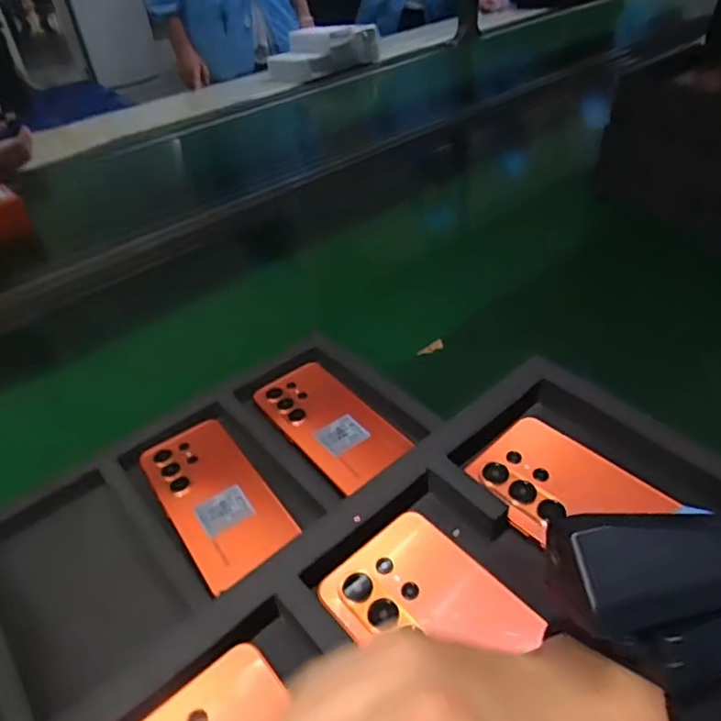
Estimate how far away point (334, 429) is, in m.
0.529
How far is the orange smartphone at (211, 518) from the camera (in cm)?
47.8
